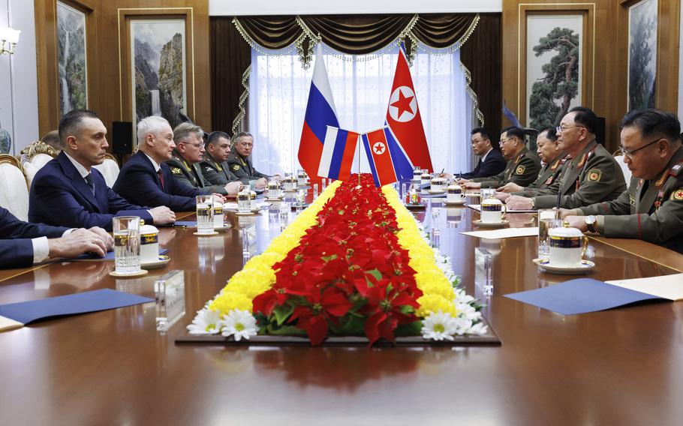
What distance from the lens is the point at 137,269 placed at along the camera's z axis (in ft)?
6.35

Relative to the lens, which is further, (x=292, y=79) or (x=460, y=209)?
(x=292, y=79)

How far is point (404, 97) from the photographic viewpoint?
15.7ft

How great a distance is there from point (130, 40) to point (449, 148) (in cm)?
491

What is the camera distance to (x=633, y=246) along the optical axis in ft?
8.21

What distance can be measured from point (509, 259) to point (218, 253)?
97 cm

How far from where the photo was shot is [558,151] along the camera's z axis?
5836 mm

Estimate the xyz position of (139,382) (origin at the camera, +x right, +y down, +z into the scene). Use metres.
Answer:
(-0.30, 0.25, 1.02)

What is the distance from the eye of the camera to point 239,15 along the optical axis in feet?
32.1

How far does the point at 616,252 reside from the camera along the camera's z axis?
233 cm

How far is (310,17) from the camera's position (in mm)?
9750

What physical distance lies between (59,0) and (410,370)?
8664 millimetres

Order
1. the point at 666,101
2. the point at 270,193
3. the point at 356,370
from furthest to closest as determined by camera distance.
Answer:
the point at 666,101 > the point at 270,193 > the point at 356,370

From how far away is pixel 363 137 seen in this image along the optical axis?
4.43m

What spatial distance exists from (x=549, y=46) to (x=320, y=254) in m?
9.13

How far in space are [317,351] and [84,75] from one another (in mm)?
8891

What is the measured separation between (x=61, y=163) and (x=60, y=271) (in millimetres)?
1377

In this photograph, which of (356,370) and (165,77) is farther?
(165,77)

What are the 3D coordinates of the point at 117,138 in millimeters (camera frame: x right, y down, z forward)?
(-3136, -1045, 9562)

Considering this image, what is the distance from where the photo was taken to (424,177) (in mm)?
7246

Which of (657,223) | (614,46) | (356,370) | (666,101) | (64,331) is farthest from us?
(614,46)

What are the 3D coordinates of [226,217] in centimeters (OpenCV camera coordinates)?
(-62, 2, 366)

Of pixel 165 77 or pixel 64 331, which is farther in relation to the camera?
pixel 165 77
